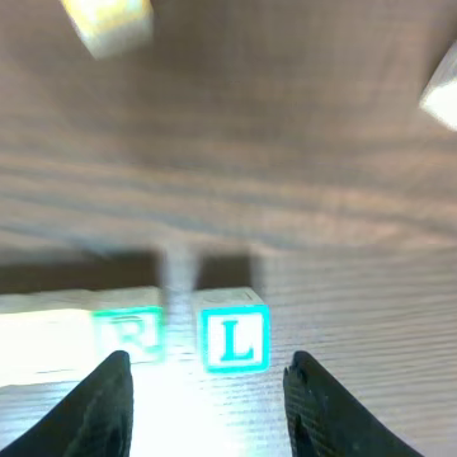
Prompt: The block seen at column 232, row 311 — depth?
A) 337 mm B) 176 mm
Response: B)

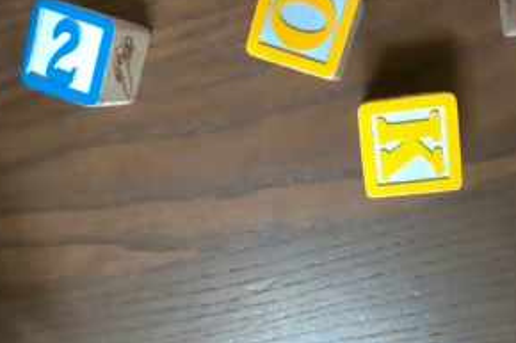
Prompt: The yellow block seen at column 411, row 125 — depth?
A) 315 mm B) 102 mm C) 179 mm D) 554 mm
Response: C)

